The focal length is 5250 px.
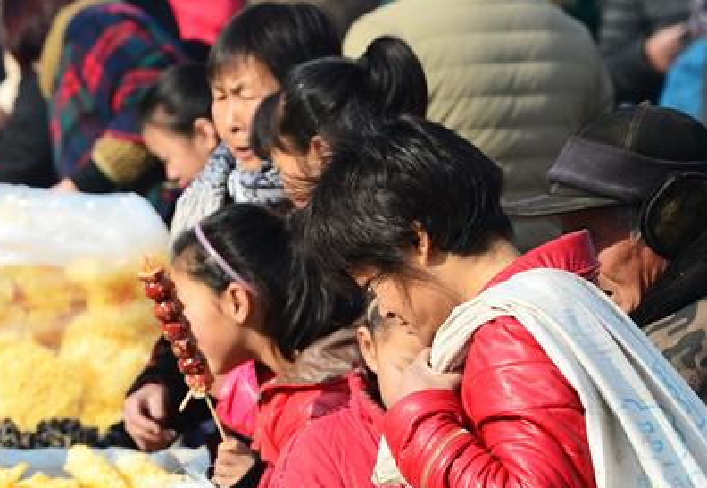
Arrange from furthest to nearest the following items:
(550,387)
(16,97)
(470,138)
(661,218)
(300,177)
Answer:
1. (16,97)
2. (470,138)
3. (300,177)
4. (661,218)
5. (550,387)

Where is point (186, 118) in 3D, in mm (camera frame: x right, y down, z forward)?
(-430, -322, 13523)

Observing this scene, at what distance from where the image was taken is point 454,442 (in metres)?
7.20

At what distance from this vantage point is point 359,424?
912 centimetres

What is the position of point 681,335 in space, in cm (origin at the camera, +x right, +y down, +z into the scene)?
(52, 14, 837)

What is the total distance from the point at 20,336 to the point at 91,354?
0.20m

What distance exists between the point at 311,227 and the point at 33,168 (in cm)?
787

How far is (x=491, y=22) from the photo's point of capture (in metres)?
13.2

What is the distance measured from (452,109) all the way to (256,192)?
127 centimetres

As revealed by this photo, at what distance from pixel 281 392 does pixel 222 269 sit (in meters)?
0.50

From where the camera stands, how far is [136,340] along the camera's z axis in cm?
1344

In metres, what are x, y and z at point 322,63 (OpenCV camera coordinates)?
(-0.07, -0.38, 11.08)

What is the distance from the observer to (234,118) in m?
12.2

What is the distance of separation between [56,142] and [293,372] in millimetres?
4971

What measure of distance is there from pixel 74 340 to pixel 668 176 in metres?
5.02

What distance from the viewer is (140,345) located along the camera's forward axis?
13.4 metres

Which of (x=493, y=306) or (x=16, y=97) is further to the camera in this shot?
(x=16, y=97)

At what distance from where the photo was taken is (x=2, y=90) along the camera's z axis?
17256 millimetres

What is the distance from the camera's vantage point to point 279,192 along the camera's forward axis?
11.8m

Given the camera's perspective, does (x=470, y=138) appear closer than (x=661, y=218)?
No

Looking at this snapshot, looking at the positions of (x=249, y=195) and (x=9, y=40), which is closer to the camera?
(x=249, y=195)

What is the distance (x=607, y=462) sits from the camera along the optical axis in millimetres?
7137

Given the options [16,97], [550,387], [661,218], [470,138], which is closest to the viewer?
[550,387]
